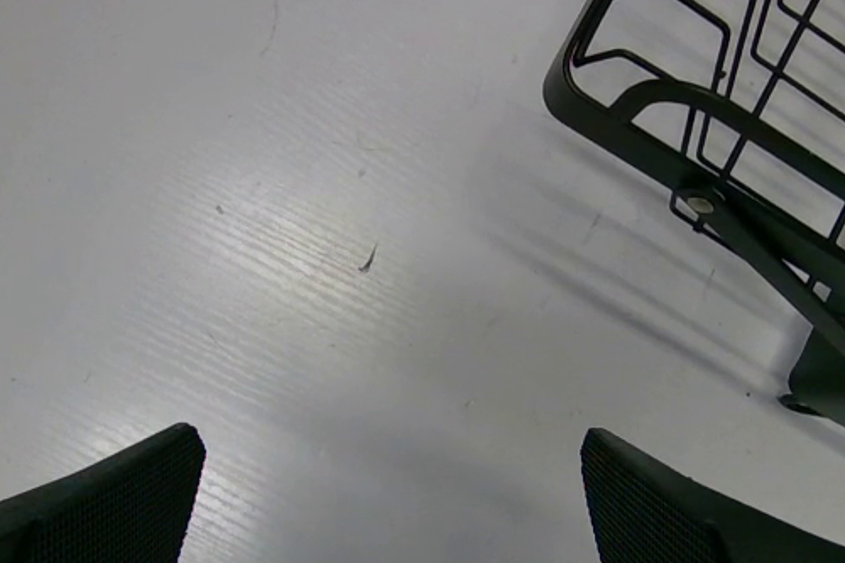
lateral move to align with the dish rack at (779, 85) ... right: 18.3 cm
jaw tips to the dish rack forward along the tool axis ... 23.1 cm
